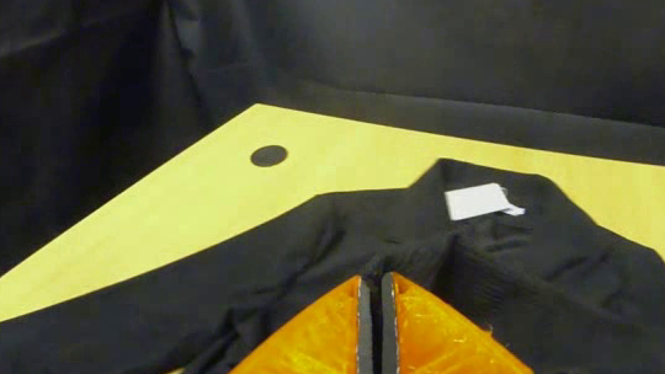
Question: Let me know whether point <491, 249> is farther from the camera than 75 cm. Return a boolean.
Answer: False

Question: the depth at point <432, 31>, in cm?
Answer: 63.7

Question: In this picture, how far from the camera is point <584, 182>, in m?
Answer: 0.429

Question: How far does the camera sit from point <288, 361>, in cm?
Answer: 9.7

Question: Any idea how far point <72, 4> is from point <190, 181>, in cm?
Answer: 48.7

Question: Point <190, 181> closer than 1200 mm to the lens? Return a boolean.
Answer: True

